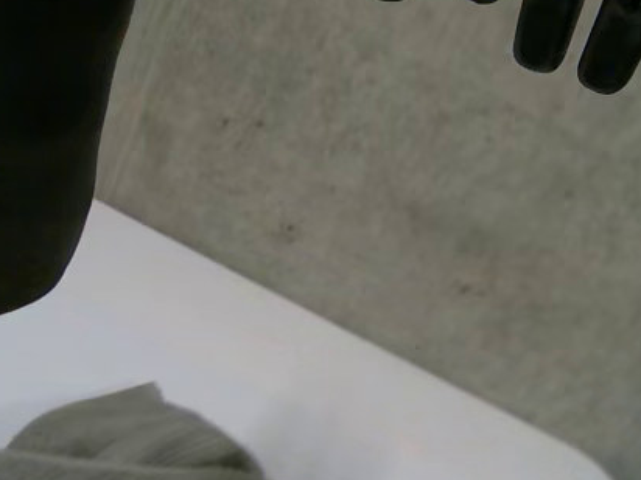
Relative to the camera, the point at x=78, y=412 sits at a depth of 42.6 cm.
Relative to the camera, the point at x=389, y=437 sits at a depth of 56.6 cm.
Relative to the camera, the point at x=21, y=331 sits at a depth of 49.5 cm.
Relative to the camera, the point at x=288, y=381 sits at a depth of 57.9 cm.
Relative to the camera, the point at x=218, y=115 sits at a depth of 66.8 cm.
